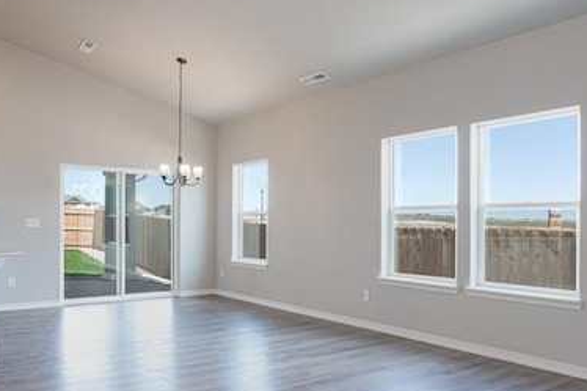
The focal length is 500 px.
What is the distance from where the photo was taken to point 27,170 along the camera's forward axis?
6.76 meters

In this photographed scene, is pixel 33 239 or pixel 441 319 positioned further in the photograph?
pixel 33 239

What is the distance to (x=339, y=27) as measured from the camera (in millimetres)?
4887

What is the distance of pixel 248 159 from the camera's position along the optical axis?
26.3 feet

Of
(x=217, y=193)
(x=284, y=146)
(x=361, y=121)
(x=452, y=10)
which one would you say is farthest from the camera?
(x=217, y=193)

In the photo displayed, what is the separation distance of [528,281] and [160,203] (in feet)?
18.4

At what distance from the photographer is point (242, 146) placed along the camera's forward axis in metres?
8.13

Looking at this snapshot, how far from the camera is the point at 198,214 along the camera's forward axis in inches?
335

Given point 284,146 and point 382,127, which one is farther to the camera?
point 284,146

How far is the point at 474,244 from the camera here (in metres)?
5.06

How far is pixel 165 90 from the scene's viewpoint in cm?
746

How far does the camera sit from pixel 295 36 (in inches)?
206

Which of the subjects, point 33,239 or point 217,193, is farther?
point 217,193

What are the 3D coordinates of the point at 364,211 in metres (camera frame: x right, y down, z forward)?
(0.84, 0.19, 6.07)

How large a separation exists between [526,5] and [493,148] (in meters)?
1.37

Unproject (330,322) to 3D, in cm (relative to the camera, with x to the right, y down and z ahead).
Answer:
(45, 160, 627)

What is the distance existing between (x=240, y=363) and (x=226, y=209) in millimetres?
4367

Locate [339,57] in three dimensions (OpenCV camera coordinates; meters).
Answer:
(0.49, -1.50, 5.53)

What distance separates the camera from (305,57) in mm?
5645

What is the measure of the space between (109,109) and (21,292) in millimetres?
2999

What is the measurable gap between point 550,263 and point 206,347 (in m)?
3.26

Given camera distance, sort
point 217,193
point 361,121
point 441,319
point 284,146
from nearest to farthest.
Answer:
point 441,319
point 361,121
point 284,146
point 217,193

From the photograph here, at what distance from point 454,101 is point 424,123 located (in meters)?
0.39
